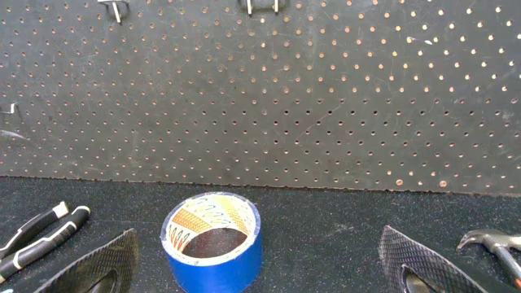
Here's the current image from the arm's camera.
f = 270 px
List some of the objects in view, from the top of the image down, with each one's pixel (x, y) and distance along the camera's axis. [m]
black pegboard: [396, 94]; 0.296 m
metal claw hammer: [498, 242]; 0.253 m
black-handled pliers: [16, 254]; 0.275 m
blue tape roll: [234, 271]; 0.225 m

